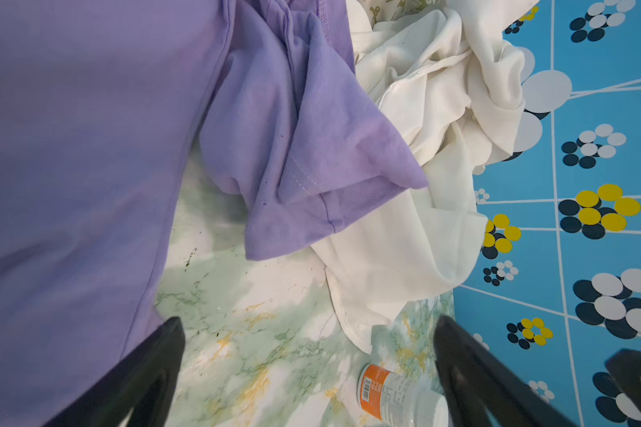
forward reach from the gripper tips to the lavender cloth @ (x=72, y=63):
0.07 metres
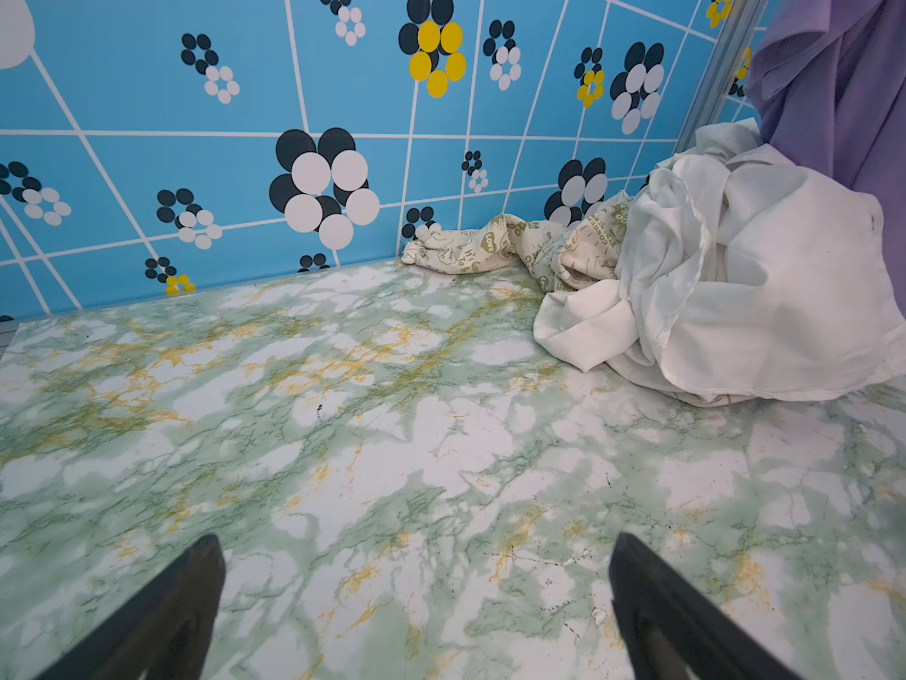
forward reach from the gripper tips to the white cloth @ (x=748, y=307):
0.26 metres
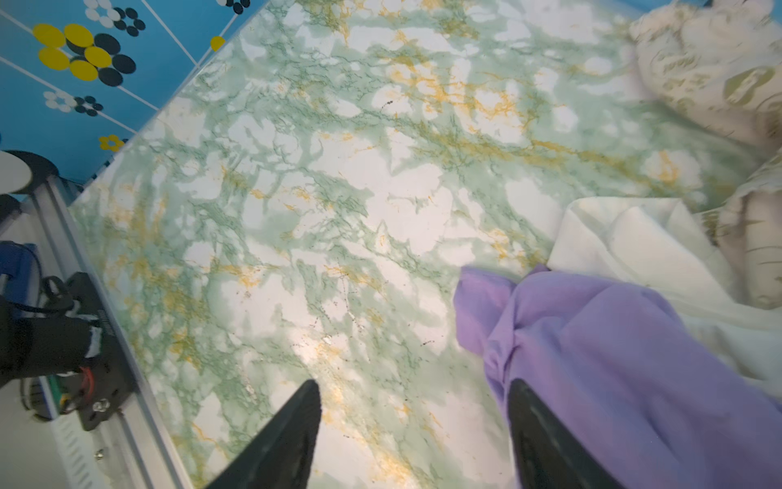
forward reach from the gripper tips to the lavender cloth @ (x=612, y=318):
0.06 metres
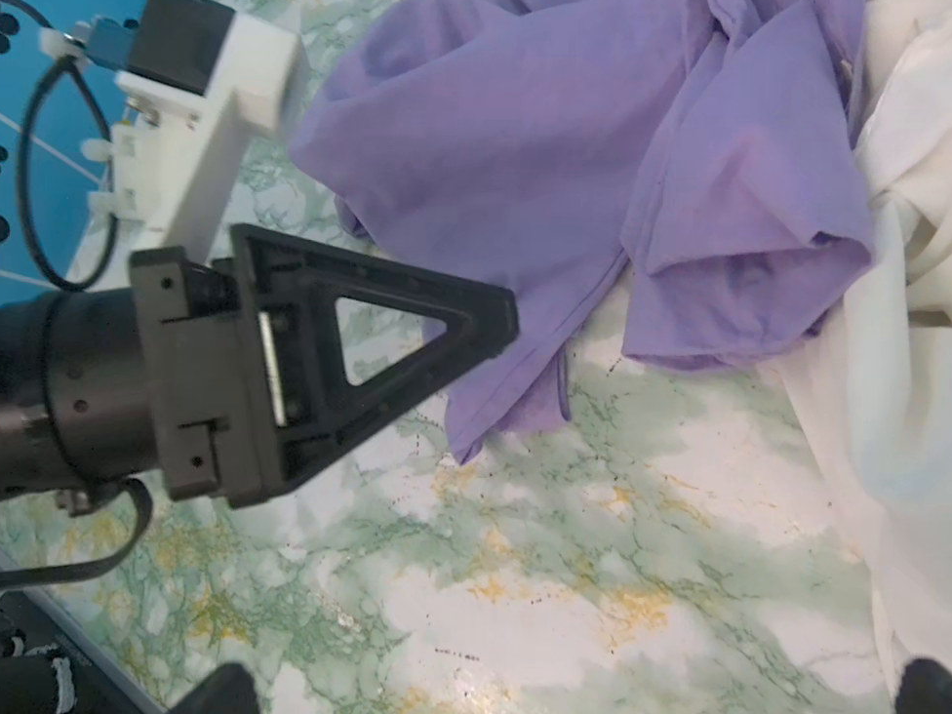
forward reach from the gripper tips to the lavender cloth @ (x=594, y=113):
0.30 metres
